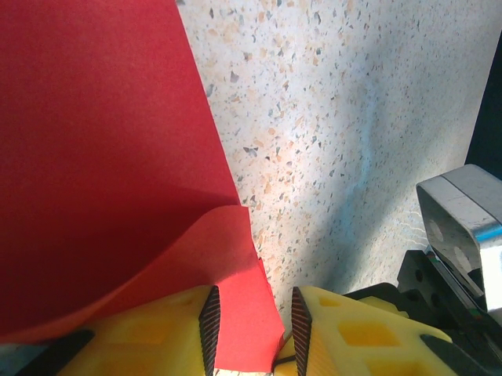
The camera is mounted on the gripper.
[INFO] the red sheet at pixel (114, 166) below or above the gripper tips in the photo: above
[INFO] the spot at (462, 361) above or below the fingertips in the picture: below
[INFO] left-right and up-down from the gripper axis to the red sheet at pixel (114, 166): left: 28 mm, up: 49 mm
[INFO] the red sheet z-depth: 61 mm
